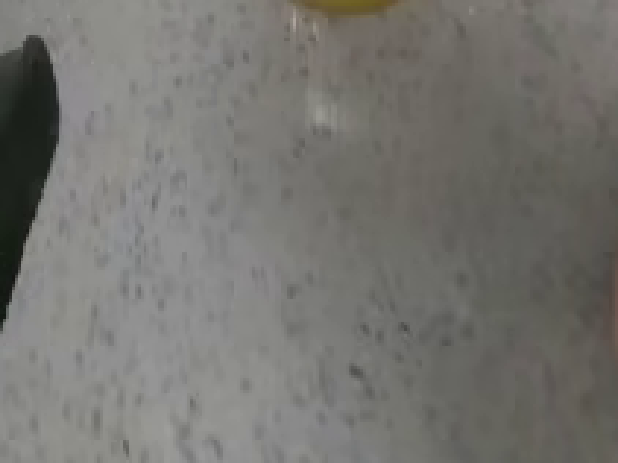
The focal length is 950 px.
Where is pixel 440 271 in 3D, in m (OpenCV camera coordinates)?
(0.043, 0.012, 0.311)

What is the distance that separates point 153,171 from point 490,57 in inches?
4.82

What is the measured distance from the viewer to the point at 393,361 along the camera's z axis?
0.30 m

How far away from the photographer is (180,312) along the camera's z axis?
30.9 centimetres

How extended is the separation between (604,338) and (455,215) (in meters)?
0.06

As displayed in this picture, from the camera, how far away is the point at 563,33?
329 mm

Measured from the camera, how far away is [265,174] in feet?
1.05

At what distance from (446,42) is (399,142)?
0.133ft

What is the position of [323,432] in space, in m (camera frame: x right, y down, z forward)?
(0.005, 0.061, 0.300)

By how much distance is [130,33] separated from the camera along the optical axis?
1.085 feet

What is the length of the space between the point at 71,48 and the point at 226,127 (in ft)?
0.21

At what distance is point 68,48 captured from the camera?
12.98 inches

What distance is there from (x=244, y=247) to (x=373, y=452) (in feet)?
0.25

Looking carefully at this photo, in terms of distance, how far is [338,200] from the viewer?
1.038 feet

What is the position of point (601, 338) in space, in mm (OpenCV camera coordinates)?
(93, 33, 305)

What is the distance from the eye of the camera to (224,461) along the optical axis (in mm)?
299

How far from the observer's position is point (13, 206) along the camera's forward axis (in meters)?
0.11

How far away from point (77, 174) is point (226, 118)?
53mm
